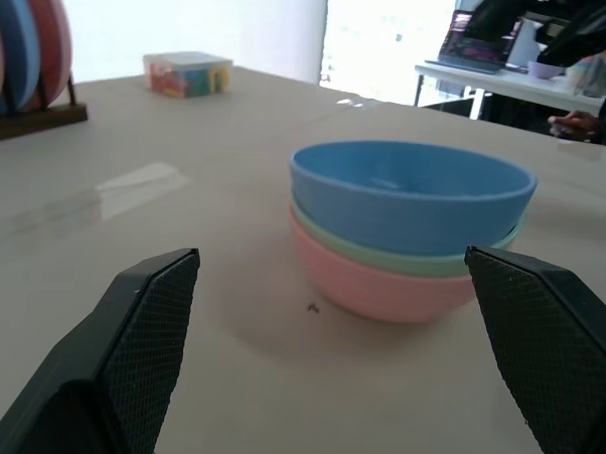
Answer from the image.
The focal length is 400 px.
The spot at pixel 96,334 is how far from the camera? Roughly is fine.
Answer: Maybe 6 centimeters.
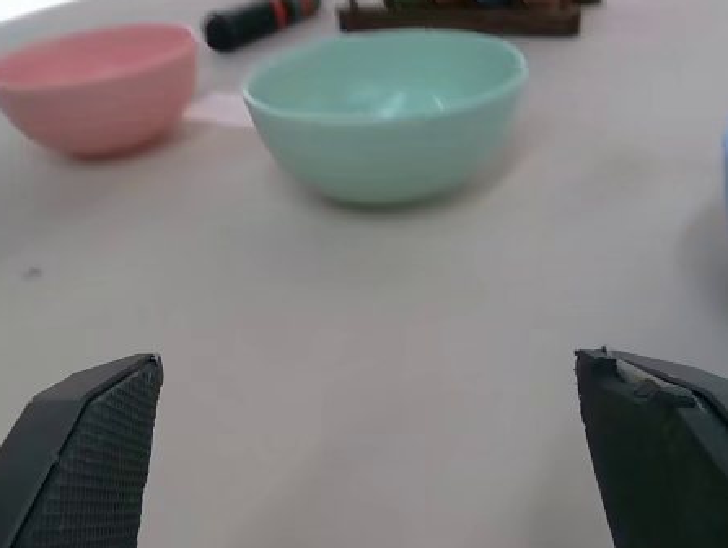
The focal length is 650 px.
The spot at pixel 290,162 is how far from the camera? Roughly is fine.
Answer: Maybe 29 centimeters.
